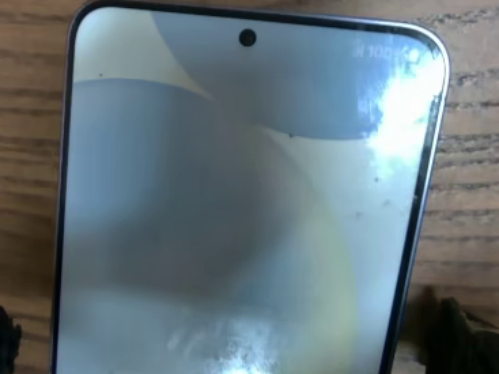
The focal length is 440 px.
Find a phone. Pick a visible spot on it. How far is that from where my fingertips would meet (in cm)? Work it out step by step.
Where the fingertips would meet: at (222, 328), depth: about 9.5 cm
Phone: at (241, 199), depth: about 9.1 cm
Forward = object depth - fingertip depth = 9.1 - 9.5 = -0.4 cm
Right of the fingertips: about 0.4 cm
Down from the fingertips: about -2.8 cm
Straight-line distance = sqrt(forward^2 + right^2 + down^2) = sqrt((-0.4)^2 + 0.4^2 + (-2.8)^2) = 2.9 cm
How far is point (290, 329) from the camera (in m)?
0.095
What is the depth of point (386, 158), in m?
0.087
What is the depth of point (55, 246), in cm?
11.0
